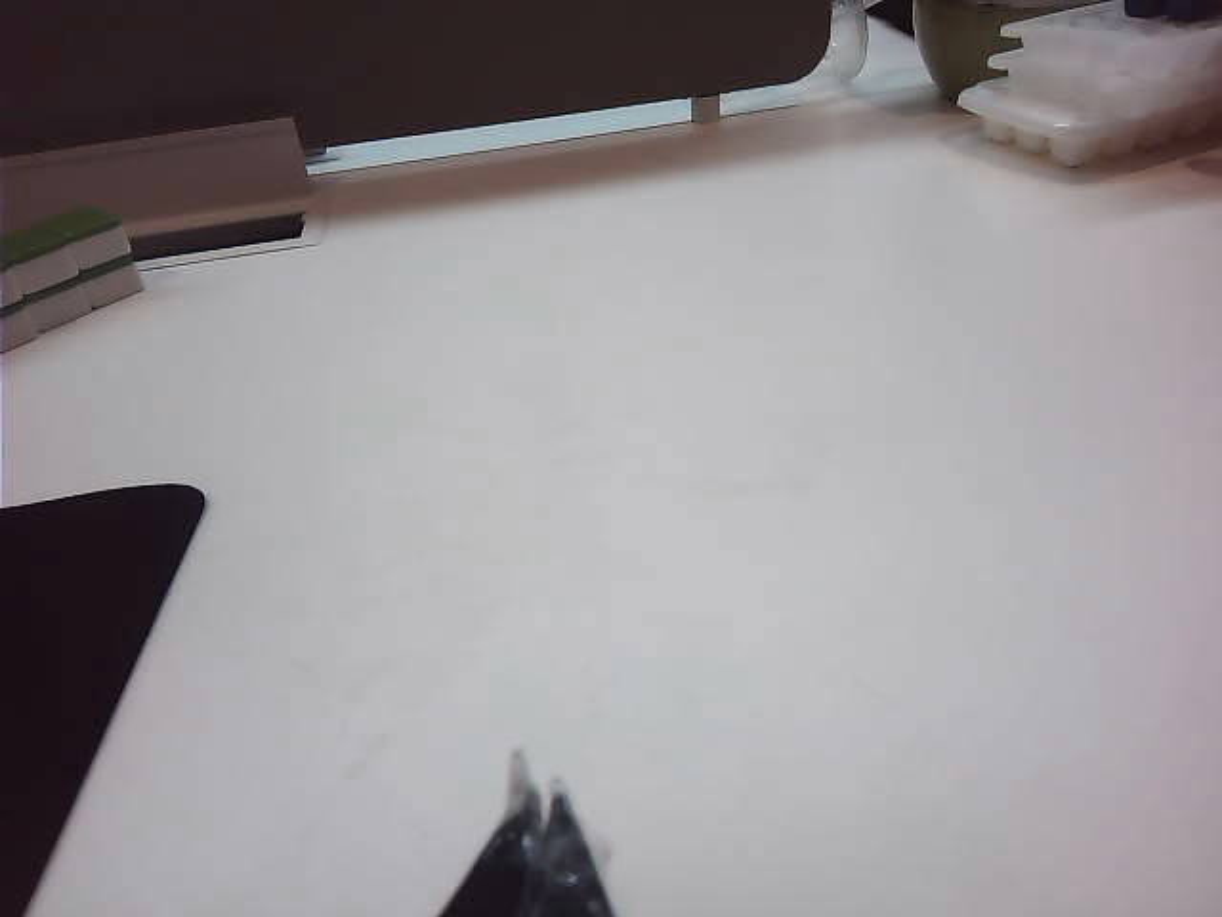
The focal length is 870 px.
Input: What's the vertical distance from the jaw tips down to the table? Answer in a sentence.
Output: To bring its tips level with the table, the hand must descend 11.8 cm.
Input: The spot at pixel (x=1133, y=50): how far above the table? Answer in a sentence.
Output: The spot at pixel (x=1133, y=50) is 7.2 cm above the table.
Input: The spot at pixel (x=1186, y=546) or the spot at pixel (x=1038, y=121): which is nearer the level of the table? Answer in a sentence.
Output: The one that's lower is the spot at pixel (x=1186, y=546).
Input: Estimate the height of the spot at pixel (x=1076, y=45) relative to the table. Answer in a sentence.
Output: Measured up from the table, the spot at pixel (x=1076, y=45) is at 7.1 cm.
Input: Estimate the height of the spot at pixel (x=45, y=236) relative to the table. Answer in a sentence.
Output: Relative to the table, the height of the spot at pixel (x=45, y=236) is 4.5 cm.
